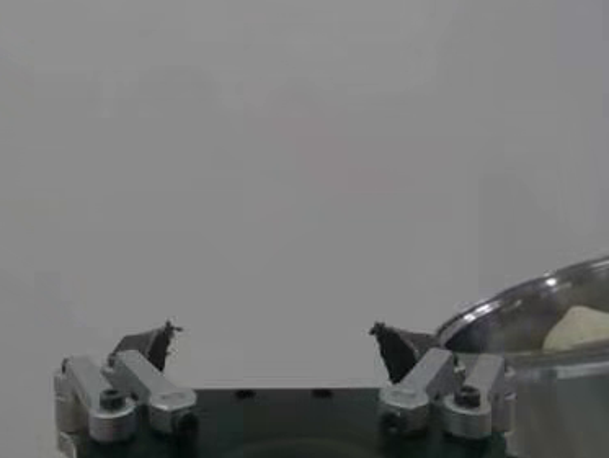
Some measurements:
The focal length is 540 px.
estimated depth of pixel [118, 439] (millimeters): 144
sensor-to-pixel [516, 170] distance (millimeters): 729
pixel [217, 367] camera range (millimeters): 679
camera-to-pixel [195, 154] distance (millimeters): 672
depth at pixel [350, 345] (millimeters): 701
